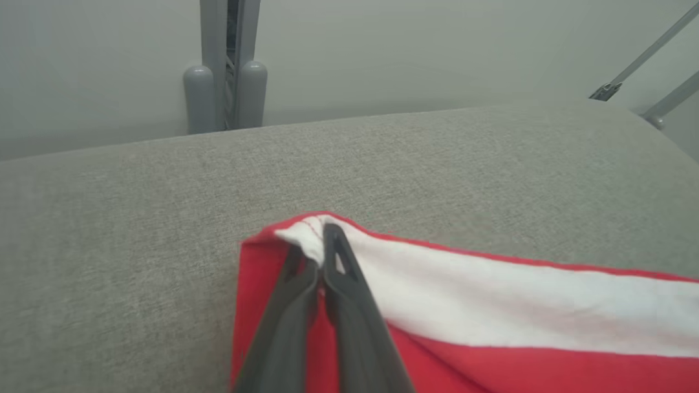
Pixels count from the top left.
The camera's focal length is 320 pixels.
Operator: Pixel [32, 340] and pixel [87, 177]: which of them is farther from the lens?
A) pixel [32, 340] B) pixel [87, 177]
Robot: B)
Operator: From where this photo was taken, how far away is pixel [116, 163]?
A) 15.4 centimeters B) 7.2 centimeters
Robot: A)
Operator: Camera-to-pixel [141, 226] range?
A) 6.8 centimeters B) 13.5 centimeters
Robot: B)
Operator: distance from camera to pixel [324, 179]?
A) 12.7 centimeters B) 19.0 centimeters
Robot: B)
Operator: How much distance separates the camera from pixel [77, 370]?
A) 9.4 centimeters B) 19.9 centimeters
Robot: A)
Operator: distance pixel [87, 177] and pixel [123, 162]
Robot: 1.8 centimeters.
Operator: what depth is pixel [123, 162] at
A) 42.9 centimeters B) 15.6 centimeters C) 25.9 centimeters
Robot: B)
